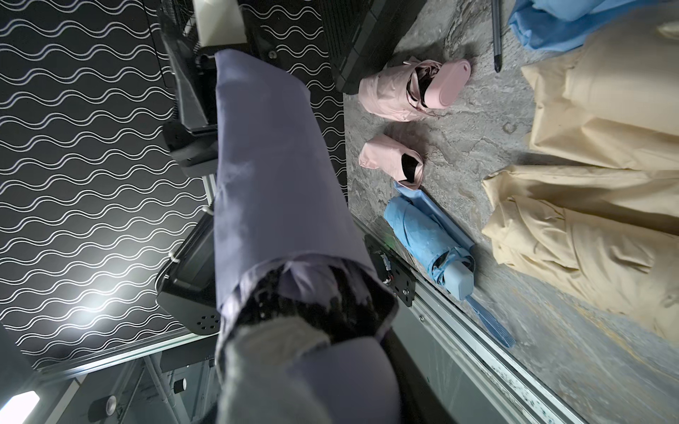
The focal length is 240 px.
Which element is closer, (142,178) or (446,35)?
(446,35)

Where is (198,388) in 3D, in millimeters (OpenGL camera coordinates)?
(-43, -55, -78)

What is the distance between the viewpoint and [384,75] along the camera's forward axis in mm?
359

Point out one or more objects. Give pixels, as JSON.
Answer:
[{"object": "folded lilac umbrella", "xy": [305, 289]}]

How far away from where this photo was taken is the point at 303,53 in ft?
2.15

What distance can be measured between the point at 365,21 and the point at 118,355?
994 mm

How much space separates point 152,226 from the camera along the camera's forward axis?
2.126 ft

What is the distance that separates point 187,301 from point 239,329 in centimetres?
37.3

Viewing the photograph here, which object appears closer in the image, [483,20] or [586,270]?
[586,270]

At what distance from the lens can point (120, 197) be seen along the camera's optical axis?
606mm

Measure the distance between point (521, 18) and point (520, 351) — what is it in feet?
1.06

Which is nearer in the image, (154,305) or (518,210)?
(518,210)

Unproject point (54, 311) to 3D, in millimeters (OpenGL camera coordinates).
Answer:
(-727, -258, -627)

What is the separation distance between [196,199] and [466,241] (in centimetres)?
65.9

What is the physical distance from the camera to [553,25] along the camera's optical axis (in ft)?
0.60

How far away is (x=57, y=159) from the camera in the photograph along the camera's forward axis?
546 mm

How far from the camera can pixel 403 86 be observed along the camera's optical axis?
1.015 ft

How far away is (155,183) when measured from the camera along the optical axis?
62.3cm
